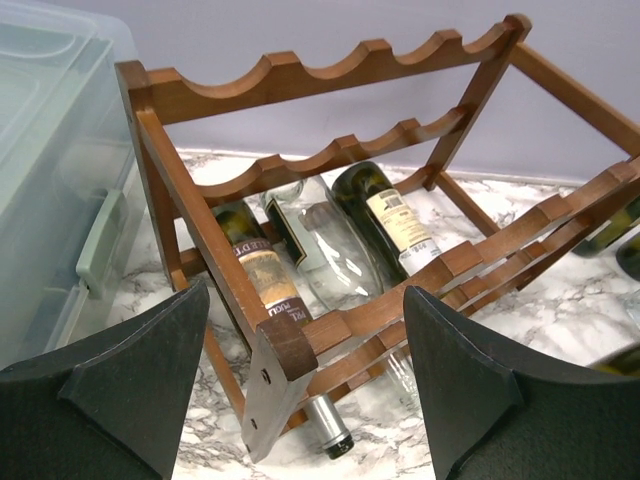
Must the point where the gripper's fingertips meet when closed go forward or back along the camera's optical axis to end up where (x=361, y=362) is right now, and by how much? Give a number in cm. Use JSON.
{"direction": "forward", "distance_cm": 15.5}

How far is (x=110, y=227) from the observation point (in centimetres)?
34.0

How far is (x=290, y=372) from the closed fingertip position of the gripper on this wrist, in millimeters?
35

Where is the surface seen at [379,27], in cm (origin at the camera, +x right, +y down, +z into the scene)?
(6.9, -26.8, 48.0)

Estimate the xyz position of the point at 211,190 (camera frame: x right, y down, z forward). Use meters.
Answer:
(-0.108, -0.053, 0.379)

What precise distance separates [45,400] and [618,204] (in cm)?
50.1

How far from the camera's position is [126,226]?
0.384 metres

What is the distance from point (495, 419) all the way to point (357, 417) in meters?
0.371

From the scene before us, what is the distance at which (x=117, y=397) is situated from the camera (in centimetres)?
8.3

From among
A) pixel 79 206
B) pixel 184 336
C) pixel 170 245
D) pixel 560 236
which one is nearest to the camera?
pixel 184 336

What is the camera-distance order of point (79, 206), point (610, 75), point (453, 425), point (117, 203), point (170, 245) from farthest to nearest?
point (610, 75)
point (170, 245)
point (117, 203)
point (79, 206)
point (453, 425)

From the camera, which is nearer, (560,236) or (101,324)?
(101,324)

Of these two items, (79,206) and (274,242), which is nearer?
(79,206)

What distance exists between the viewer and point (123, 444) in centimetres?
8.6

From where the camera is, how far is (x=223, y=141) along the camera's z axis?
595 millimetres

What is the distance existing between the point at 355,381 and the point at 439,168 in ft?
1.190

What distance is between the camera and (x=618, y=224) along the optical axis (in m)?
0.557

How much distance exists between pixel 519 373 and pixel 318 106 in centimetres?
54.9

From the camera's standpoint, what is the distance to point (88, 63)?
0.342 m

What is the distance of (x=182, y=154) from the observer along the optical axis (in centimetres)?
58.5

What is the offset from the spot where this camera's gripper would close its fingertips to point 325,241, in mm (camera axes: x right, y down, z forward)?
(9, -23, 297)

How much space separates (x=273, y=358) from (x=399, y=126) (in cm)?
38.0

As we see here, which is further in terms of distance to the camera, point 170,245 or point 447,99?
point 447,99

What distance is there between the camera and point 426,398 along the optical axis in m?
0.119

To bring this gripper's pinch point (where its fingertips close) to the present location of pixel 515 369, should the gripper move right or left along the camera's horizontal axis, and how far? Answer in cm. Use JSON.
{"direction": "right", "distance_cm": 4.2}

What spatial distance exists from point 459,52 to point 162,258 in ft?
1.249

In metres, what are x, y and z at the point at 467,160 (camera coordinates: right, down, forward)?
(0.249, -0.146, 0.675)
